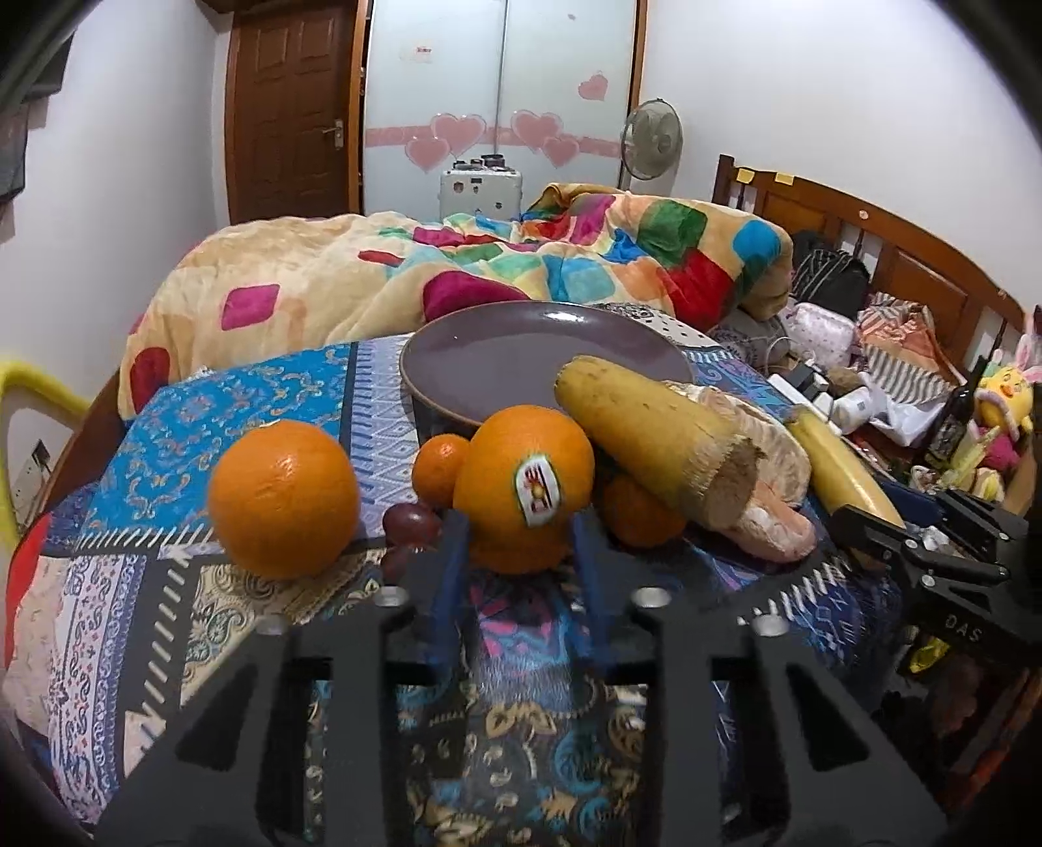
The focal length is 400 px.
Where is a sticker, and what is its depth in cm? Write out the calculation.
Location: (537, 487)
Edge pixels: (527, 459), (548, 521)
Apparent size = sqrt((548 - 527)^2 + (521 - 459)^2) = 65 px
Actual size: about 2.0 cm
Depth = focal length * actual size / apparent size = 400 * 2.0 / 65 = 12.3 cm
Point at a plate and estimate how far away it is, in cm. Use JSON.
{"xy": [479, 359], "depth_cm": 28.4}
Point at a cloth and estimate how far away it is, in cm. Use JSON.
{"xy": [262, 289], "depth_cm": 47.3}
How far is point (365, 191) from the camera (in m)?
1.668
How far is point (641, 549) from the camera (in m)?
0.159
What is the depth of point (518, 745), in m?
0.092
